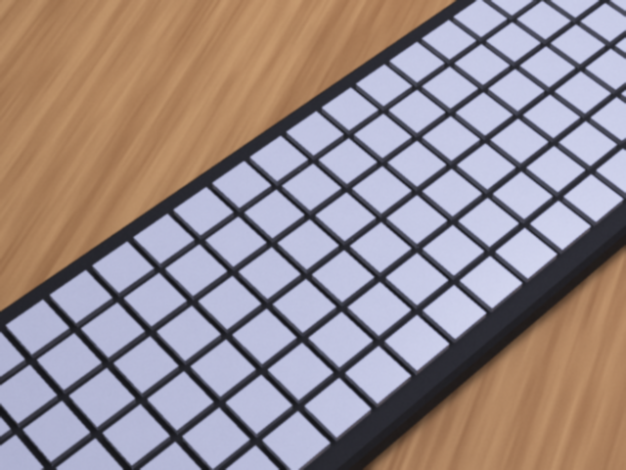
Tell me the distance from the viewpoint to the point at (320,215). (Unit: inches) Round it. 19 inches.
Can you tell how far the point at (165,39) is from the camera? (Unit: inches) Round it. Close to 22 inches.
Camera-to-point at (439,224) range? (Unit: inches) Round it. Estimated at 19 inches.
